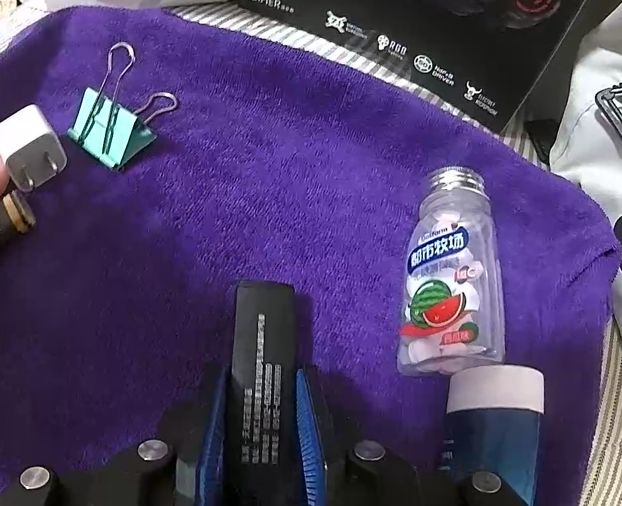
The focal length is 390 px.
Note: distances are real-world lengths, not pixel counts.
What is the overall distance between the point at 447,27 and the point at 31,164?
22.9 centimetres

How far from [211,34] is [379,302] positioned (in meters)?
0.149

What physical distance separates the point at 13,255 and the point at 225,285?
0.309 ft

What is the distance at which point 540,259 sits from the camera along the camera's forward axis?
16.1 centimetres

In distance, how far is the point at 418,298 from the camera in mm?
132

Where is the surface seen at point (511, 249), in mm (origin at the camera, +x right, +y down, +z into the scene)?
(96, -3, 167)

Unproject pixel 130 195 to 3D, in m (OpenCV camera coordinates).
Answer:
(-0.076, -0.026, 0.150)

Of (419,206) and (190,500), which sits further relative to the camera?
(419,206)

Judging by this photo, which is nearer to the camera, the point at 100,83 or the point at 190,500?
the point at 190,500

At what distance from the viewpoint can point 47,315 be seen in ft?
0.391

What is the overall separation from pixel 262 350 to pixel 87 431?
68 mm

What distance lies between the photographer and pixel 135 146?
0.155m

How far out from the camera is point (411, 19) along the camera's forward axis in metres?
0.197

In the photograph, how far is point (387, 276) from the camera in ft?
0.497

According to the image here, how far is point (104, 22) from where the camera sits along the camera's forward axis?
0.564 ft

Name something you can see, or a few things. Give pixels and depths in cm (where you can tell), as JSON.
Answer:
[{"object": "white cap", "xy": [496, 388], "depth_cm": 10.5}, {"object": "clear mint bottle", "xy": [450, 284]}, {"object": "black bar", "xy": [261, 341], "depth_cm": 12.0}]

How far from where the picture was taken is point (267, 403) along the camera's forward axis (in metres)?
0.110

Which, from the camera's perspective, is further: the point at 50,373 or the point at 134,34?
the point at 134,34
